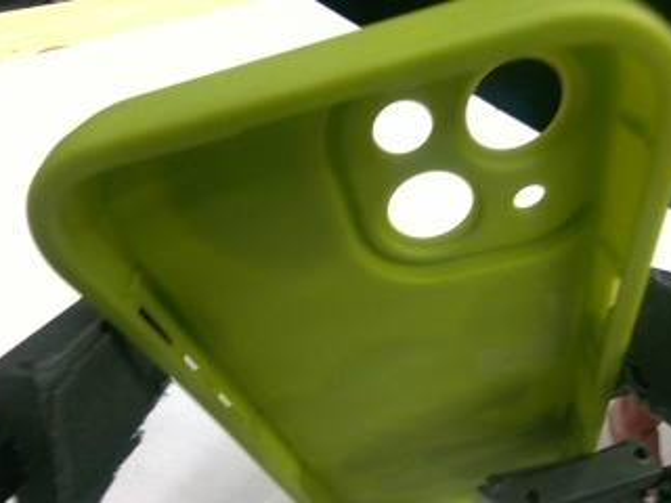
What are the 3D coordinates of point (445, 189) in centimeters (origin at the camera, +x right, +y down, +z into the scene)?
(7.8, -4.4, 31.8)

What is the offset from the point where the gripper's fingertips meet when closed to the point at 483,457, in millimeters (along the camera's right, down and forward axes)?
(23, 46, 3)

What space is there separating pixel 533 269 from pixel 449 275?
0.046 feet

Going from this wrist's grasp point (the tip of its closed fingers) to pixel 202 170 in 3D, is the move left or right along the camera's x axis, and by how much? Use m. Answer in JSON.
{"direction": "left", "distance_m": 0.032}

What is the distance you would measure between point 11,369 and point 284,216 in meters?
0.039

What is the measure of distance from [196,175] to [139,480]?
0.514ft

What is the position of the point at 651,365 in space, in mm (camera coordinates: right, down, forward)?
(57, 21, 78)

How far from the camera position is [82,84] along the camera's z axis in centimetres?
30.5

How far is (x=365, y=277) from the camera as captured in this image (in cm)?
7.4

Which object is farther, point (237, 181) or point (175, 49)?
point (175, 49)

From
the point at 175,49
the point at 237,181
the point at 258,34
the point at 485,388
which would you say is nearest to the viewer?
the point at 237,181

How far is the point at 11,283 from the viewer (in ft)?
0.689

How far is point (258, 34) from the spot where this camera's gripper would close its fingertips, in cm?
35.1

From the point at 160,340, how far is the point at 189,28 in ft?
1.226

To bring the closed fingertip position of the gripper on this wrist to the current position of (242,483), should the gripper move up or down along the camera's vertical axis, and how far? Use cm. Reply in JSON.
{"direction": "down", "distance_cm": 8.3}

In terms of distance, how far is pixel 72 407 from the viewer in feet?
0.205

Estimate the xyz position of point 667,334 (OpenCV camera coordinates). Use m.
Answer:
(0.056, 0.014, 0.074)

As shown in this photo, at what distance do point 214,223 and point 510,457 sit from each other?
10.1 centimetres

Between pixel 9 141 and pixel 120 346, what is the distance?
9.94 inches

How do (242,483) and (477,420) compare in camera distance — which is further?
(242,483)

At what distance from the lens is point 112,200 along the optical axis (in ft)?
0.206

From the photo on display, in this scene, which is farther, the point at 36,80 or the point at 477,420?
the point at 36,80

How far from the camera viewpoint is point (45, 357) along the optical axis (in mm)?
61

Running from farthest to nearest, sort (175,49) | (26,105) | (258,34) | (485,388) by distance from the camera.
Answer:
(258,34), (175,49), (26,105), (485,388)

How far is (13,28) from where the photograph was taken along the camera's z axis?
36.6 centimetres

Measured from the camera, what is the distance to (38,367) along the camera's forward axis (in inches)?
2.33

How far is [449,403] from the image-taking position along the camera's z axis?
0.096m
